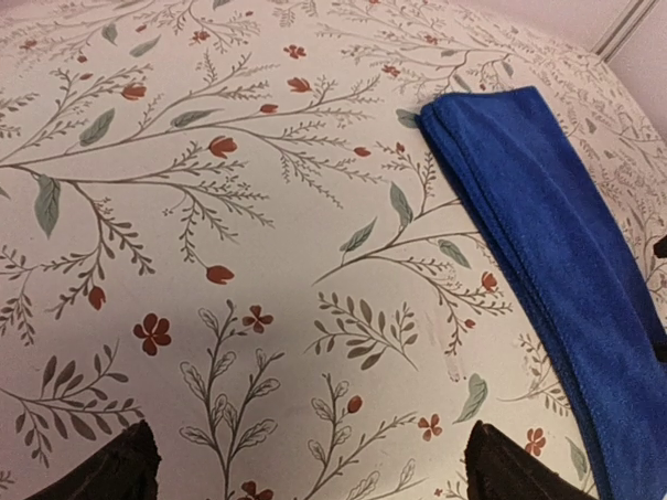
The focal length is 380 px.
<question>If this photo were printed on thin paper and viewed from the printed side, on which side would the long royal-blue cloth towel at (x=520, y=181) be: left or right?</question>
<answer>Right.</answer>
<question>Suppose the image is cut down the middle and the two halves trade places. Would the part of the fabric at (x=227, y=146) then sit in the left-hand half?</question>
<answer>No.</answer>
